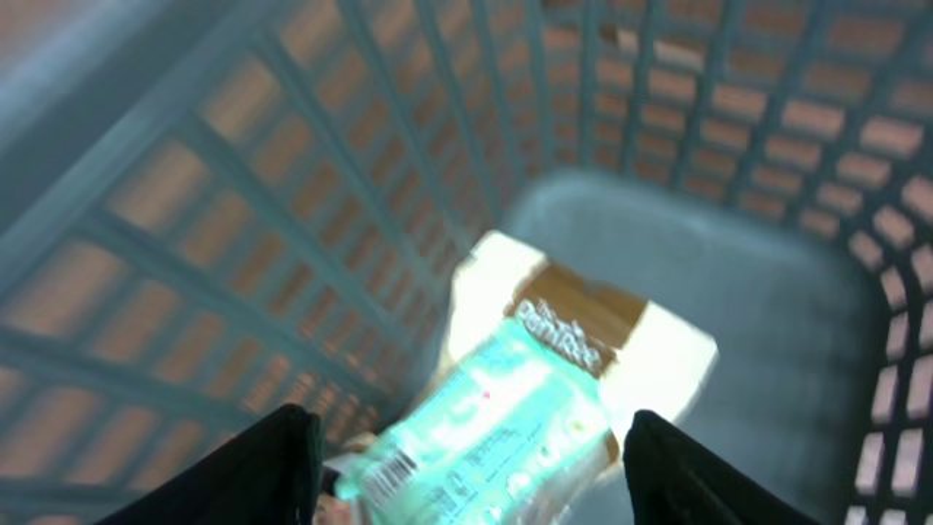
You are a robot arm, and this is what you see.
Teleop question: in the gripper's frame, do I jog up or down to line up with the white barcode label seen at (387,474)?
It's down in the gripper's frame.
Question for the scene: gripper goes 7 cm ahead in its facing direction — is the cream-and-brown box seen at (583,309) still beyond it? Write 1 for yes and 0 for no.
1
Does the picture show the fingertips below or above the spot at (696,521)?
In the picture, the fingertips are above the spot at (696,521).
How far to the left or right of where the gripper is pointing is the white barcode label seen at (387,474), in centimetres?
About 3.8 cm left, I think.
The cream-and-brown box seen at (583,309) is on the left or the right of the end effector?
That's right.
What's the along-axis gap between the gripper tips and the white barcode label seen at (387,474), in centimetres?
Estimated 8.6 cm.
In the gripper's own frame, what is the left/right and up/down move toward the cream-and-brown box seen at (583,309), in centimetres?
The gripper should go 6.9 cm right and 7.5 cm down.
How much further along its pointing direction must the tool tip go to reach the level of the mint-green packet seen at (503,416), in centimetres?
10.5 cm ahead.
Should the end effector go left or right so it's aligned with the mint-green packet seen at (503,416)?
I'd say right.
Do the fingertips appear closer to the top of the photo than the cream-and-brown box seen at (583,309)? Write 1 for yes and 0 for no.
0.
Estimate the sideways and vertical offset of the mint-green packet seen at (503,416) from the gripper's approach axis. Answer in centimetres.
To center the mint-green packet seen at (503,416) on the tool axis, the gripper moves 1.8 cm right and 9.7 cm down.
